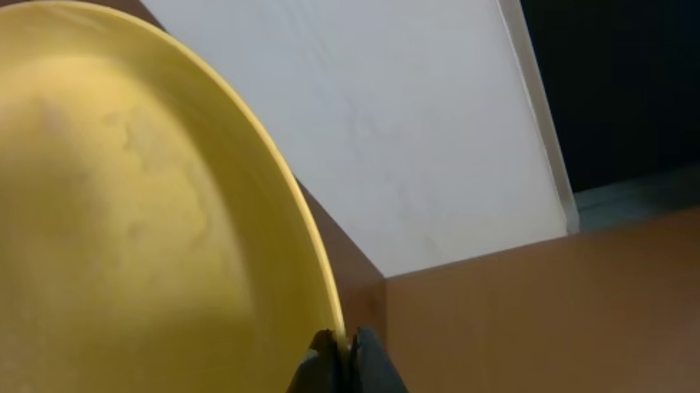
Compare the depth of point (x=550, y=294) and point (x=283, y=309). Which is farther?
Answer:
That's point (x=550, y=294).
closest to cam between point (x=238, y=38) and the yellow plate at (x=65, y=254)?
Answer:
The yellow plate at (x=65, y=254) is in front.
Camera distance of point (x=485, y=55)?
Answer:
Approximately 59.3 cm.
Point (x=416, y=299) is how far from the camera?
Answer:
Close to 91.8 cm.
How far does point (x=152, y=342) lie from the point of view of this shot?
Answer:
12.9 cm, roughly.
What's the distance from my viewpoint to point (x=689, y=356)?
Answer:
About 67.1 cm from the camera.
